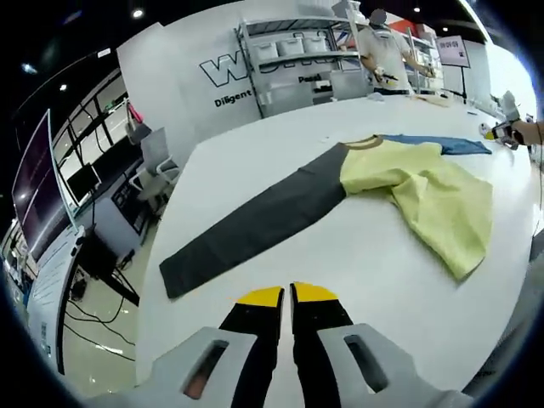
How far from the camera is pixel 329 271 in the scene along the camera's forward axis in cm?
18.2

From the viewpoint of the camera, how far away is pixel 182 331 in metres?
0.154

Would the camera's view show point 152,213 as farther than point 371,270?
Yes

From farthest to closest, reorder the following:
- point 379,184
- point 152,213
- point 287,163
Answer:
1. point 152,213
2. point 287,163
3. point 379,184

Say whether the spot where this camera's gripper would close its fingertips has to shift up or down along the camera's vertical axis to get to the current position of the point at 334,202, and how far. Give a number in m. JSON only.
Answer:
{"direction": "up", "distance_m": 0.052}

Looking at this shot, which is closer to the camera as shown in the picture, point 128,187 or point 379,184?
point 379,184

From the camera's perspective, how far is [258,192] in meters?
0.343

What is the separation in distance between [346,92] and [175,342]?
97.34 inches

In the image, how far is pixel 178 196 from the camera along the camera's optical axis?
0.435 m

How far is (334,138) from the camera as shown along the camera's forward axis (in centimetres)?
46.4

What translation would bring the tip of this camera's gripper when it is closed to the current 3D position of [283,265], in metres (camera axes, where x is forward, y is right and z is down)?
(0.080, 0.011, 0.023)

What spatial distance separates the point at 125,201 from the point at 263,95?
192.3 cm

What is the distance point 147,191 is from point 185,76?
1623 mm

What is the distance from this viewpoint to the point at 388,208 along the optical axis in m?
0.224

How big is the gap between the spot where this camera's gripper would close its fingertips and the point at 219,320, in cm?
10.7

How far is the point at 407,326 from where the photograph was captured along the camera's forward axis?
104 millimetres

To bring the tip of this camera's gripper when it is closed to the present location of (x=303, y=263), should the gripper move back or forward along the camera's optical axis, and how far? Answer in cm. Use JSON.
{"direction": "forward", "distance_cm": 7.6}

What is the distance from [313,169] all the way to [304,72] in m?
2.707

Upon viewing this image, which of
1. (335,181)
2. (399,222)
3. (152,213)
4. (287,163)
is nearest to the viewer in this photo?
(399,222)

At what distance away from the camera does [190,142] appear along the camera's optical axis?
2.273m

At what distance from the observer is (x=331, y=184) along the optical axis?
0.968 feet

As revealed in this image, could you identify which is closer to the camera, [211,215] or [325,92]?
[211,215]

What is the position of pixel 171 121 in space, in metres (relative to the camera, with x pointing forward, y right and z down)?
(1.995, -1.451, -1.138)

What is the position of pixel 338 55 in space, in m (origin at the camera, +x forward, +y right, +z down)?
(1.778, 0.873, -2.071)

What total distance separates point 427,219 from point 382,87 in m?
1.466

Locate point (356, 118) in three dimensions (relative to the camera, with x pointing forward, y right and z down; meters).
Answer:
(0.593, 0.310, -0.328)

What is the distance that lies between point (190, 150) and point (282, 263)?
8.503ft
